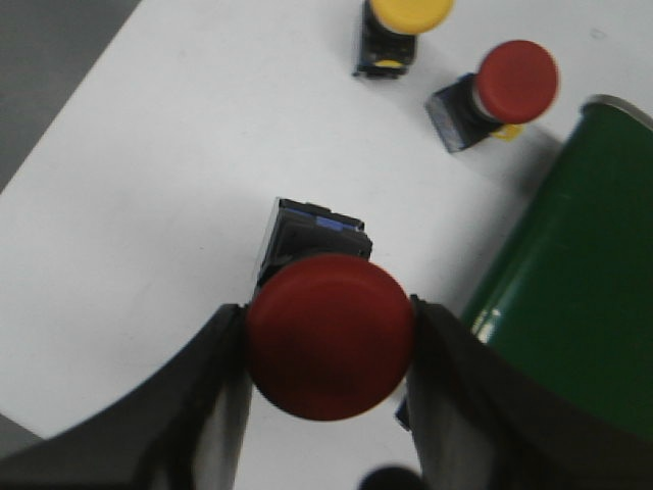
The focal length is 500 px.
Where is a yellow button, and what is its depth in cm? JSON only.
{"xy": [420, 17], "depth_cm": 22.2}
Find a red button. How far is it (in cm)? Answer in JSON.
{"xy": [330, 322], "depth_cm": 11.0}
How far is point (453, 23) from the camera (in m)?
0.302
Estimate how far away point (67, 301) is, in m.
0.274
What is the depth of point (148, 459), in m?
0.059
